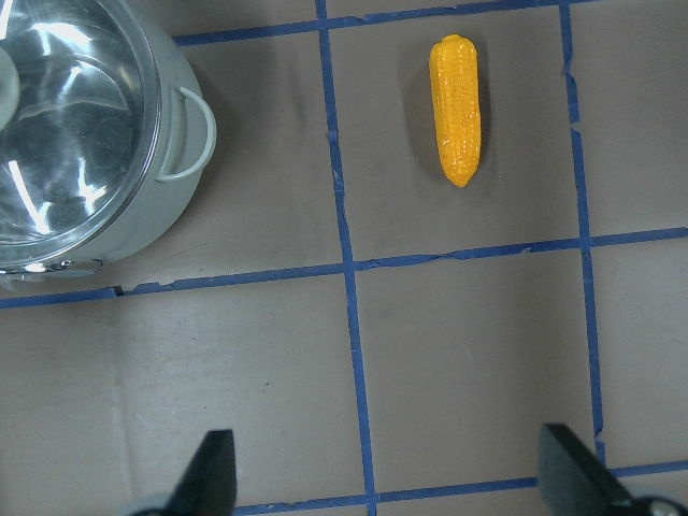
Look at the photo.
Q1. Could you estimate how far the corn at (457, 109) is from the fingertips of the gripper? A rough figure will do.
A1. My estimate: 36 cm.

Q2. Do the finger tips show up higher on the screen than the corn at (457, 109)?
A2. No.

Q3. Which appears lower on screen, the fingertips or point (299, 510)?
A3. In the photo, point (299, 510) appears lower than the fingertips.

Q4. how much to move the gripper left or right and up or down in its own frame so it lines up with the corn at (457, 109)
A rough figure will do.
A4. It's 9 cm right and 17 cm up.

